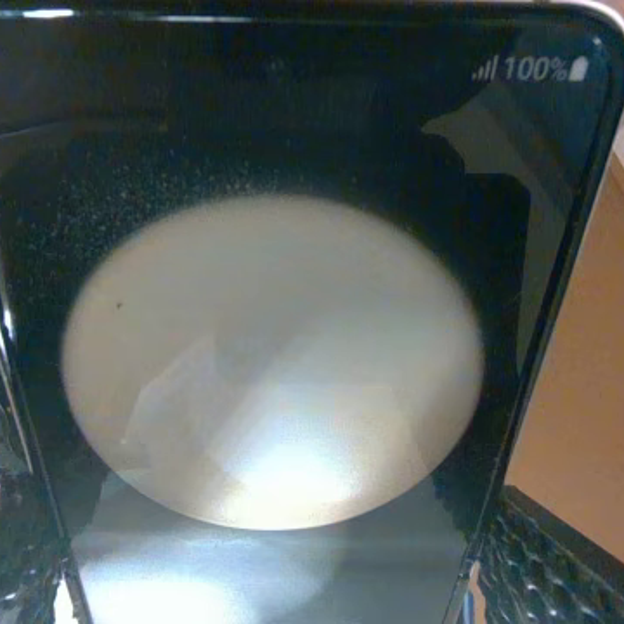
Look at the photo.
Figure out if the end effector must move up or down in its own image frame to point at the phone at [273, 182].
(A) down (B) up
B
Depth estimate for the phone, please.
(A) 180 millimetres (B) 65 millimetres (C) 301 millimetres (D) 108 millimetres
B
